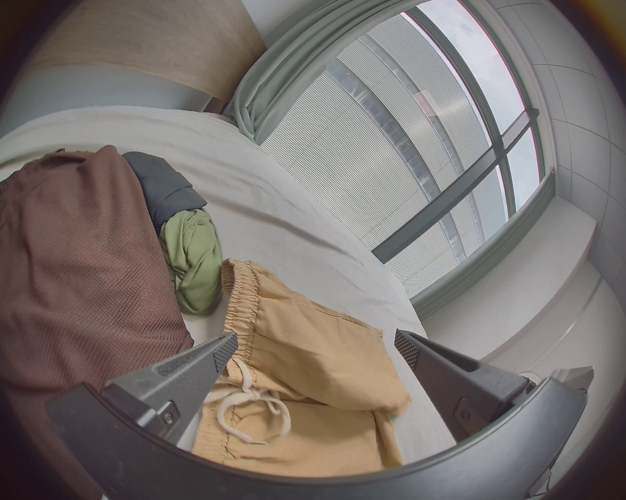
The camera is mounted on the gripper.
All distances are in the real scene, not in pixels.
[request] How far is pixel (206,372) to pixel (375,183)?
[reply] 133.1 centimetres
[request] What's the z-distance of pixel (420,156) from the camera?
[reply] 103.4 centimetres
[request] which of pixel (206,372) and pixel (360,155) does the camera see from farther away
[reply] pixel (360,155)
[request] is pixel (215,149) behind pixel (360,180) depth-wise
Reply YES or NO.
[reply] NO
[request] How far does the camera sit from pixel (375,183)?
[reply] 115.6 centimetres
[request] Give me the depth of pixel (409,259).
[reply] 143.8 centimetres
